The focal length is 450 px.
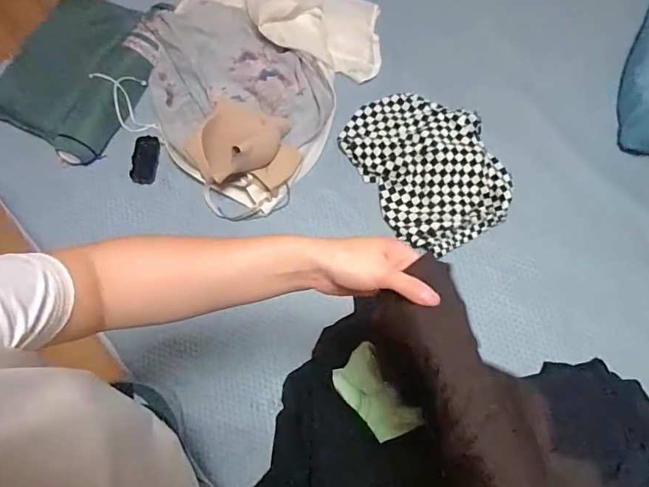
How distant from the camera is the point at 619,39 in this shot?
138.4 cm

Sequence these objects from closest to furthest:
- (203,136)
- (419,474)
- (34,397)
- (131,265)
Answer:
(34,397) < (131,265) < (419,474) < (203,136)

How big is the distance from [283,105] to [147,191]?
1.182ft

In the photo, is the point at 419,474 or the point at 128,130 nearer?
the point at 419,474

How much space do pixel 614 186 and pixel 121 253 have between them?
1.536 meters

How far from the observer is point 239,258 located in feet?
1.318

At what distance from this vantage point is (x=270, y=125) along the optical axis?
947mm

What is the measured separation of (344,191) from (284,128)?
194 millimetres

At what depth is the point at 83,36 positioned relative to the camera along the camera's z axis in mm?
1082

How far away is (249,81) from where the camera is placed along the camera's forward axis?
0.999 metres

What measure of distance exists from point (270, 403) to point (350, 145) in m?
0.570

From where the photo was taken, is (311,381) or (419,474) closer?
(419,474)

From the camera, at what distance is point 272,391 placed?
879 millimetres

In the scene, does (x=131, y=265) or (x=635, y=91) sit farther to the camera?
(x=635, y=91)

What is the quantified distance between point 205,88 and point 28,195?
460 mm

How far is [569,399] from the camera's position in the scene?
853mm

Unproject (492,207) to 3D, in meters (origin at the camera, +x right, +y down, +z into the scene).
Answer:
(0.370, -0.078, 0.997)

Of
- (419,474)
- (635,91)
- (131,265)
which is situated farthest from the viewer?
(635,91)

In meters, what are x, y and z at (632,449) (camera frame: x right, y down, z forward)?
(0.536, 0.359, 0.792)

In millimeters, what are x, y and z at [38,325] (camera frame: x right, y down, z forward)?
(-207, 59, 323)

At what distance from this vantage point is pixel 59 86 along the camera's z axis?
1.037 meters

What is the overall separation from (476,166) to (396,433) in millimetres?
580

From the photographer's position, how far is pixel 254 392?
2.886 ft
